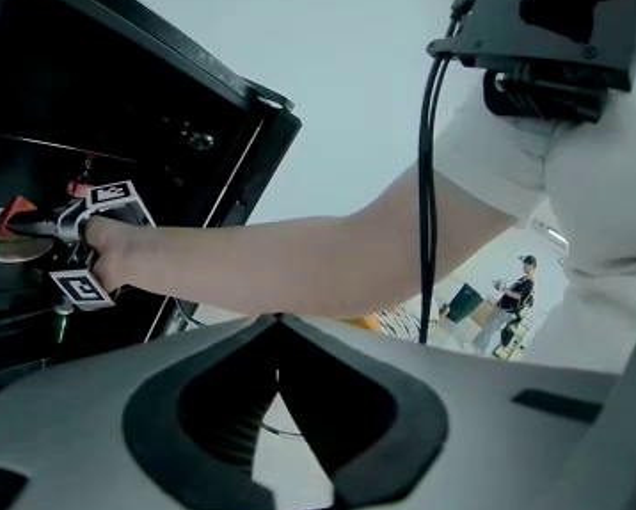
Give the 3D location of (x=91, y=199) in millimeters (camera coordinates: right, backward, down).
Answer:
(-280, -260, -54)

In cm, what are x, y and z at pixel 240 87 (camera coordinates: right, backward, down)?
(-9.9, -29.4, -21.6)

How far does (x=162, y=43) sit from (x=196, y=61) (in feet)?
0.155

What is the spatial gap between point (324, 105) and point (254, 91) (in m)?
0.833

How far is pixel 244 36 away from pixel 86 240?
0.805 m

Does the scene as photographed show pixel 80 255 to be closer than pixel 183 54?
No

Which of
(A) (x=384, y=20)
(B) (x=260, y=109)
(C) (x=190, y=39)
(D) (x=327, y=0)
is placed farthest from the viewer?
(A) (x=384, y=20)

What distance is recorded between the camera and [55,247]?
9.11 inches

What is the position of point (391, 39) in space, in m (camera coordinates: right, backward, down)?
(0.394, -1.014, -1.000)

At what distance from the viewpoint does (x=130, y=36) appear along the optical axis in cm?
13.7

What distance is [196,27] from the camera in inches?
21.56

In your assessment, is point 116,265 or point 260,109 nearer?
point 116,265

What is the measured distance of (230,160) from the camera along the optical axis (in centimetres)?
36.6

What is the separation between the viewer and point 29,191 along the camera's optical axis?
31.7 centimetres

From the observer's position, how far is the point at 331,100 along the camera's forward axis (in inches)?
40.99

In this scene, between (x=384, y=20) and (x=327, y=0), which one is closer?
(x=327, y=0)

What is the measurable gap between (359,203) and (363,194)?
0.212 ft

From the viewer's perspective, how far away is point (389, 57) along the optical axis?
107.9 centimetres

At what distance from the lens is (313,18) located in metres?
0.739

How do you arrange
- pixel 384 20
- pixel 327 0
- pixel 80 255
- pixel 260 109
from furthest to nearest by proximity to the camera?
pixel 384 20, pixel 327 0, pixel 260 109, pixel 80 255

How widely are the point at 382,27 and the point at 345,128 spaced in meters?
0.519

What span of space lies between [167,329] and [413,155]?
1791 mm

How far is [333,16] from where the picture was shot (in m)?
0.774
